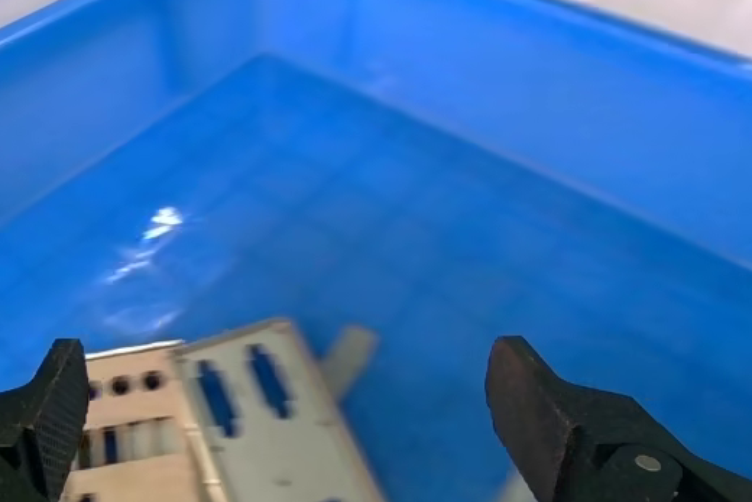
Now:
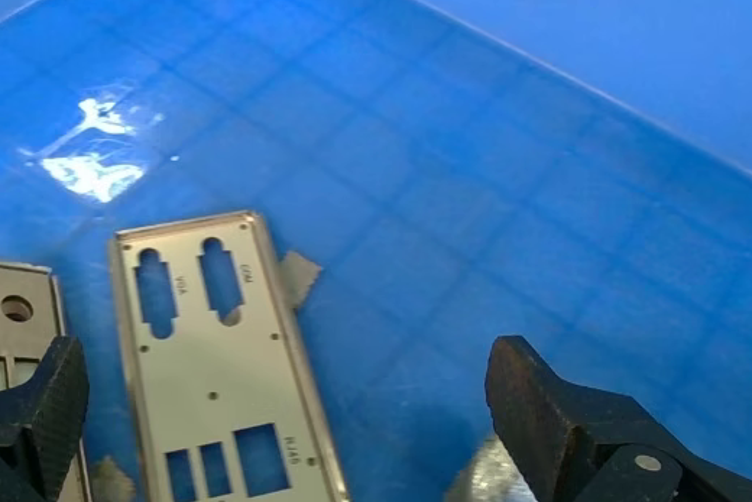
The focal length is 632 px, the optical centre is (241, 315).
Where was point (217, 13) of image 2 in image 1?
[273, 145]
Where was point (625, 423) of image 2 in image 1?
on the gripper
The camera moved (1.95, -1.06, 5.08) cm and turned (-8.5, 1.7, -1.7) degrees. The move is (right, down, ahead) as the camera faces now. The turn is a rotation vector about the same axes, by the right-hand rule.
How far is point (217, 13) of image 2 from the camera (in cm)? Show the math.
Match in image 1: (273, 145)
Lens distortion: small
Without the rotation = (273, 145) rotated by (8.5, -1.7, 1.7) degrees = (262, 41)
Disparity in x = 262 - 217 = 45 px
Pixels from centre = 262 - 241 = 21 px
Depth = (focal length * move right - pixels from centre * move ahead) / disparity = (632 * 1.95 - 21 * 5.08) / 45 = (1232.4 - 106.68) / 45 = 1125.72 / 45 = 25.0 cm
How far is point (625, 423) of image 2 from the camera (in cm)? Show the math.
Match in image 1: it moves with the camera, so can't triangulate
Depth: about 11.5 cm
